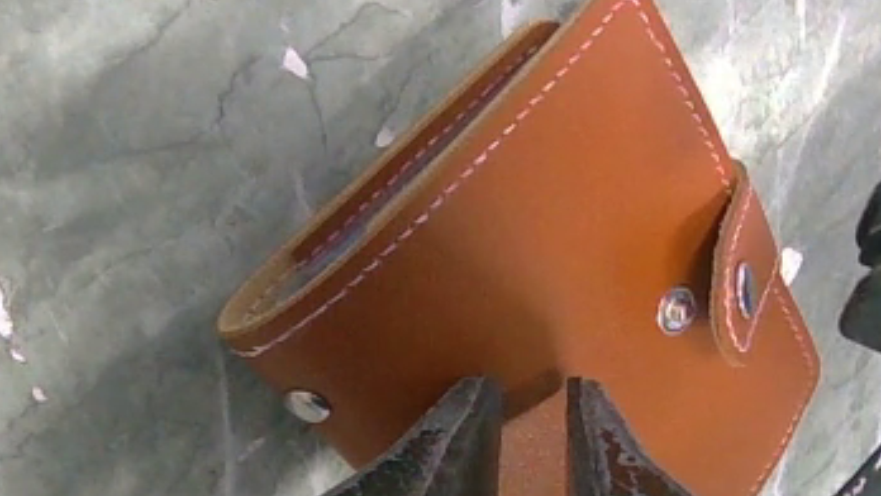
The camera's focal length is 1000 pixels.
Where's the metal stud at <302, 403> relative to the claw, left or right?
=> Left, judging by the image.
